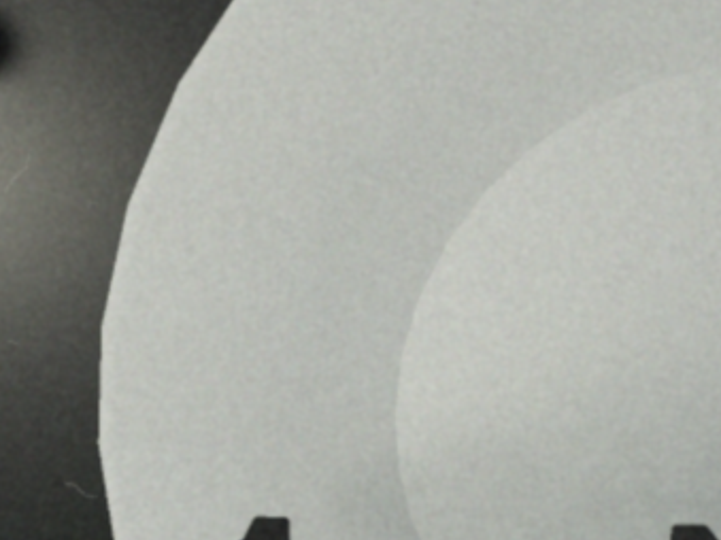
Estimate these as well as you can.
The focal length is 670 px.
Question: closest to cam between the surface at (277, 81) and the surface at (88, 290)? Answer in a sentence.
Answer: When the surface at (277, 81) and the surface at (88, 290) are compared by distance to the camera, the closer is the surface at (277, 81).

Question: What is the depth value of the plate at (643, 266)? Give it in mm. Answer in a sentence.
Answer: The plate at (643, 266) sits 135 millimetres from the camera.

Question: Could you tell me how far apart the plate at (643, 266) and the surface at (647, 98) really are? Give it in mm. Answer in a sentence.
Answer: The vector from the plate at (643, 266) to the surface at (647, 98) has a length of 34 millimetres.

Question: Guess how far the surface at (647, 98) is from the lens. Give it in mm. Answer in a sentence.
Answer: In this image, the depth of the surface at (647, 98) is roughly 131 millimetres.

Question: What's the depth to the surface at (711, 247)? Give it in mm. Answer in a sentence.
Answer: Looking through the camera, the surface at (711, 247) is about 133 millimetres away.

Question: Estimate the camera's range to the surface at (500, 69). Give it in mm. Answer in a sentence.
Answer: Looking through the camera, the surface at (500, 69) is about 127 millimetres away.

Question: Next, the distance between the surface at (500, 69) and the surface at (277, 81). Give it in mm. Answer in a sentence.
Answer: The direct distance between the surface at (500, 69) and the surface at (277, 81) works out to 42 millimetres.

